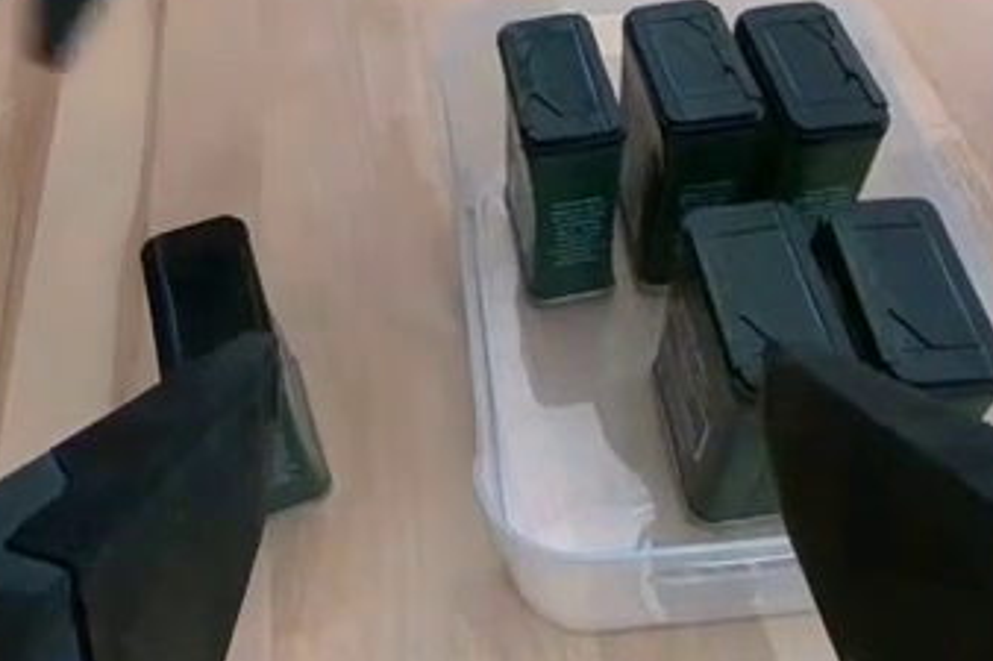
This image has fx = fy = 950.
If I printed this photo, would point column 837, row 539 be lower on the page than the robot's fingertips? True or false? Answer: True.
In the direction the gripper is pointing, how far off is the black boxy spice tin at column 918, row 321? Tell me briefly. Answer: 4.3 inches from the fingertips.
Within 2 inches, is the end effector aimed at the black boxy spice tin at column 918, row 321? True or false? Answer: False
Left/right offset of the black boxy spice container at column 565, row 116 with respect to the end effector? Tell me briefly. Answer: Around 1.2 inches to the right.
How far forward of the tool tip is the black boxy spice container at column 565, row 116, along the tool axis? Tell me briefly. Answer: Roughly 7.0 inches ahead of the tips.
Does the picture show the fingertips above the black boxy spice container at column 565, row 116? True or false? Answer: False.
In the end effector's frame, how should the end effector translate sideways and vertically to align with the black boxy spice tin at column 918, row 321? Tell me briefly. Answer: Move 4.2 inches to the right and 2.0 inches down.
